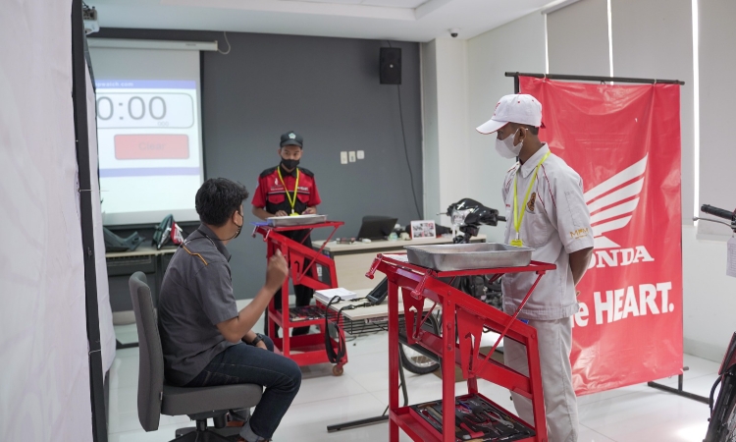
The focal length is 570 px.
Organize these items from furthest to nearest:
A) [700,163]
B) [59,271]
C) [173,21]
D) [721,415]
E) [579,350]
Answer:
[173,21] → [700,163] → [579,350] → [721,415] → [59,271]

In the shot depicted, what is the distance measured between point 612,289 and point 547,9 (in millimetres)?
3454

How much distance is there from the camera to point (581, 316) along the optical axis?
3.16m

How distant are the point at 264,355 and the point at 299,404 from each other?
1.28m

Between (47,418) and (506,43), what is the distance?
6.00m

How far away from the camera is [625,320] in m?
3.27

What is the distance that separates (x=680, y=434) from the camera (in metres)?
2.95

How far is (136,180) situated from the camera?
19.8 feet

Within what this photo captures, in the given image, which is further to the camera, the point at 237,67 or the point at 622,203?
the point at 237,67

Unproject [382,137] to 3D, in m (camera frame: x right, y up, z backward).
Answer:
(0.17, 1.02, -6.99)

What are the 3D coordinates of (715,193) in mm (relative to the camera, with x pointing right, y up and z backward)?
(2492, 200, -4117)

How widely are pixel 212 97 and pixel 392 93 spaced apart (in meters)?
2.14

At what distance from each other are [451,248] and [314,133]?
4.77 meters

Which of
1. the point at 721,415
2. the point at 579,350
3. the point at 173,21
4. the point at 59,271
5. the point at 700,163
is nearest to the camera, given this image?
the point at 59,271

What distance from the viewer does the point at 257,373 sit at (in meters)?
2.36

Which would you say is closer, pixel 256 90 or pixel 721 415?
pixel 721 415

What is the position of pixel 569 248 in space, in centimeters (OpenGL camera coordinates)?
(79, -11, -226)

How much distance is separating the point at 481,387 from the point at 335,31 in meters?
4.32

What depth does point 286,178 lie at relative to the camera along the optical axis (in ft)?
16.0

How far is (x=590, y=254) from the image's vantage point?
232 cm

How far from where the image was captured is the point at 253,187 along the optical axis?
6473 mm

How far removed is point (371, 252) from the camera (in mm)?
5496
